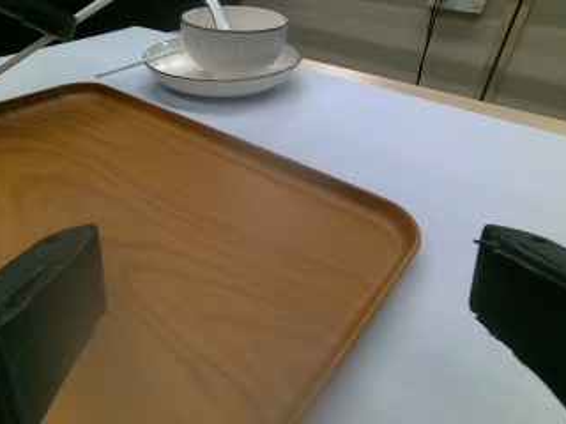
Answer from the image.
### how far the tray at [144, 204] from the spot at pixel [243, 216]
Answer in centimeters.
6.8 cm

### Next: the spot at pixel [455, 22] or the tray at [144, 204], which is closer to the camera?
The tray at [144, 204]

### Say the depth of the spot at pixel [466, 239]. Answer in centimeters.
25.4 cm

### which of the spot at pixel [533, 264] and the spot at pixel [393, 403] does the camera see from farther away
The spot at pixel [393, 403]

